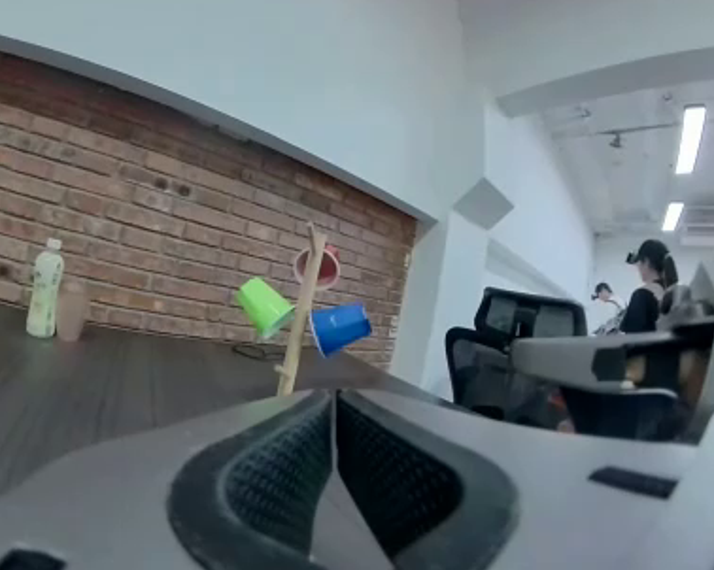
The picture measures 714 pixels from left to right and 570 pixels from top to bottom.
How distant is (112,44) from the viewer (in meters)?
0.42

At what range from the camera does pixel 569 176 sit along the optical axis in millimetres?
3245

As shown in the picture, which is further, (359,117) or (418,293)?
(418,293)

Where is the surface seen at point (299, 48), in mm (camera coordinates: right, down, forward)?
(-184, -809, 762)

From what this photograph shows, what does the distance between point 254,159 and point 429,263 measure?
911mm

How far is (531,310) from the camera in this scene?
2.402 ft

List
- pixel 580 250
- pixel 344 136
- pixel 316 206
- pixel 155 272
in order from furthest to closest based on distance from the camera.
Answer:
pixel 580 250 → pixel 316 206 → pixel 344 136 → pixel 155 272

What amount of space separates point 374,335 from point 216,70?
1.21 m

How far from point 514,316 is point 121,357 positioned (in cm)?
100.3

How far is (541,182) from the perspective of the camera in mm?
2381

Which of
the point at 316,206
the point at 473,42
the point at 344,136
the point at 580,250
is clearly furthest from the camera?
the point at 580,250

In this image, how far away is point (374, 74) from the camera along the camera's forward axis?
0.99m

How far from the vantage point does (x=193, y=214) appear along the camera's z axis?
772 mm

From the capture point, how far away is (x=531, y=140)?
222.0cm

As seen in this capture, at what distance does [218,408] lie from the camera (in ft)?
1.55

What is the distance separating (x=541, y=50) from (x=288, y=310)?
1.76 meters

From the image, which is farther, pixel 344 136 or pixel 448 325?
pixel 448 325

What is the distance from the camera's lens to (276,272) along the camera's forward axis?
3.226 ft

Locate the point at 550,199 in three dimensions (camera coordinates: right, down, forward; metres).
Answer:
(2.023, -0.832, 2.596)

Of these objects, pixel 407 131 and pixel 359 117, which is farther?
pixel 407 131

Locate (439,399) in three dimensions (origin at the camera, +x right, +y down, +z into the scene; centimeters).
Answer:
(24.7, 34.4, 83.2)

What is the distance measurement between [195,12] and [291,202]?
0.71 meters

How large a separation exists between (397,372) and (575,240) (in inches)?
142.33
